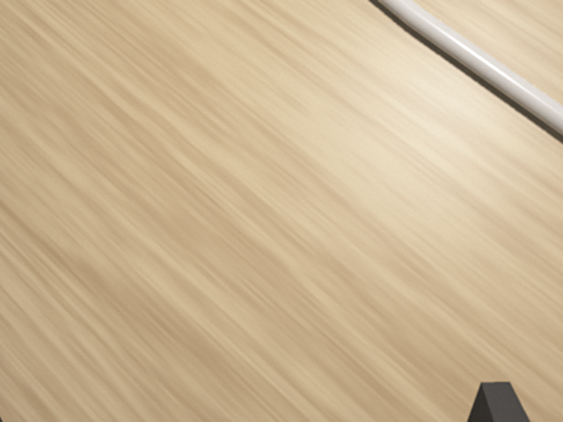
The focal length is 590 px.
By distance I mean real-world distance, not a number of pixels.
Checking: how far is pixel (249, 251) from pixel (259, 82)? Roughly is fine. Roughly 2 inches.
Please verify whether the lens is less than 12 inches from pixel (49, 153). Yes.
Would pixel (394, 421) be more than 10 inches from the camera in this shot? No.
